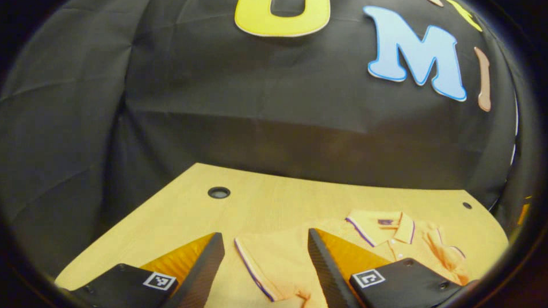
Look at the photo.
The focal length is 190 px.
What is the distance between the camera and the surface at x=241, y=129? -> Approximately 0.556 m
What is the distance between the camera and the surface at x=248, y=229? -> Approximately 0.329 m
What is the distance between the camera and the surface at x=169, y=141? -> Approximately 0.611 m
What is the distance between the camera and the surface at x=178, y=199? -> Approximately 0.393 m
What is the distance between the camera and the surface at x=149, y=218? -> Approximately 0.300 m
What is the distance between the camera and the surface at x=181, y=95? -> Approximately 0.552 m
